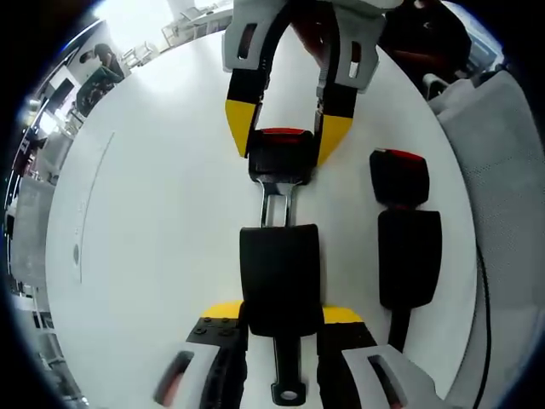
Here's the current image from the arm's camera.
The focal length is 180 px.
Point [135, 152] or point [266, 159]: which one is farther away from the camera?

point [135, 152]

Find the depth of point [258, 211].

14.5 cm

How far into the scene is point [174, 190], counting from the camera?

15.7 cm

